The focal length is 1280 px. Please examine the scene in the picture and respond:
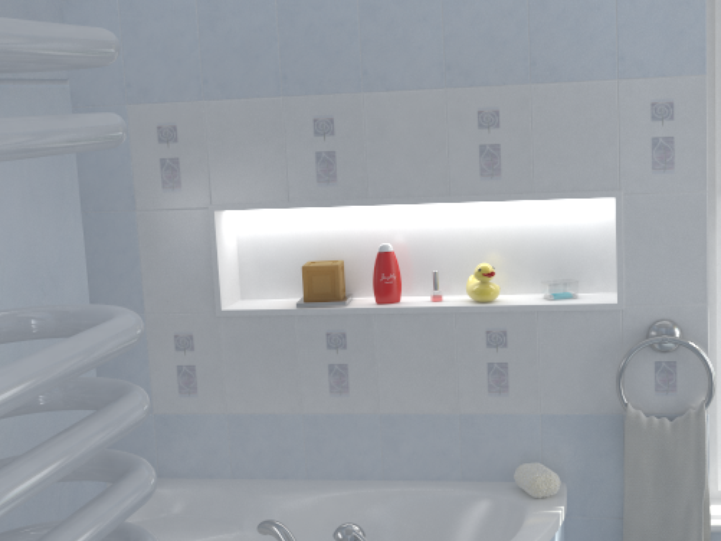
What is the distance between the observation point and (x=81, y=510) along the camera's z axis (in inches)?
23.1

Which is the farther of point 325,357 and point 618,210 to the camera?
point 325,357

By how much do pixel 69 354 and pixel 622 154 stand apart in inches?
131

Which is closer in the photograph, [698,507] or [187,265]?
[698,507]

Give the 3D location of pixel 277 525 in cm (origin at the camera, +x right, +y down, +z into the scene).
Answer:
(-20, 62, 306)

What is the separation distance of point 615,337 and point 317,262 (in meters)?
0.98

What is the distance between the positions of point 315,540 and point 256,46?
152 centimetres

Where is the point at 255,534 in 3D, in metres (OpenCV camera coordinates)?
(-0.32, 0.81, 3.89)

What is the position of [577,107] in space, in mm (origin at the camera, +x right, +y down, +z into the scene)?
(637, -478, 3748)

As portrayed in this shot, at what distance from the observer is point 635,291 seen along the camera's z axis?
378 centimetres

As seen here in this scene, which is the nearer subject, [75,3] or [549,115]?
[549,115]

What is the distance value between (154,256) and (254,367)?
48 cm

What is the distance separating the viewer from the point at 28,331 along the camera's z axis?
68cm

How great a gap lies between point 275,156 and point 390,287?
0.54 meters

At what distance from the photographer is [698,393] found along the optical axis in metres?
3.79

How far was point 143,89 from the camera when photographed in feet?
13.2

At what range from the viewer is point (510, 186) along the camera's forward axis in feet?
12.5

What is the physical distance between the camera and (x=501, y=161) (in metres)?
3.82

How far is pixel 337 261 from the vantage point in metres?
4.12

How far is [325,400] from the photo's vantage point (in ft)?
13.3

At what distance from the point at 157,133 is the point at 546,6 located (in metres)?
1.26
